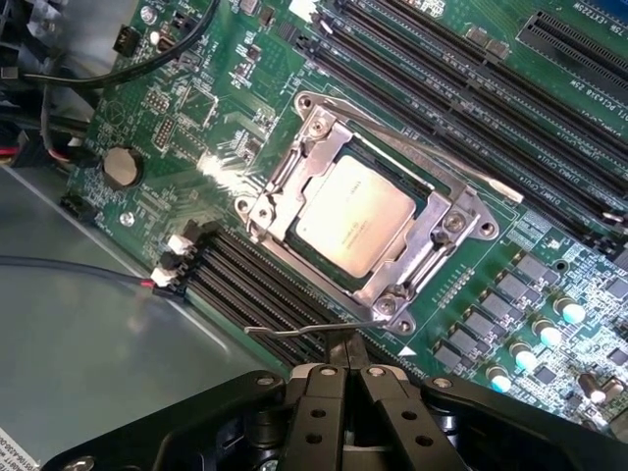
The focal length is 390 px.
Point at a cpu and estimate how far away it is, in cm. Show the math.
Position in the image: (355, 229)
Edge pixels: (326, 257), (383, 177)
Span in the image = sqrt((383 - 326)^2 + (257 - 177)^2) = 98 px
True span ≈ 4.3 cm
Depth = focal length * true span / span in the image = 390 * 4.3 / 98 = 17.1 cm
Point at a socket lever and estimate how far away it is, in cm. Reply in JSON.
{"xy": [295, 333], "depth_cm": 19.0}
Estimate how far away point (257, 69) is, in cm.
17.3
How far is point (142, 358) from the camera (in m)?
0.165
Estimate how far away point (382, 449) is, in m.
0.081
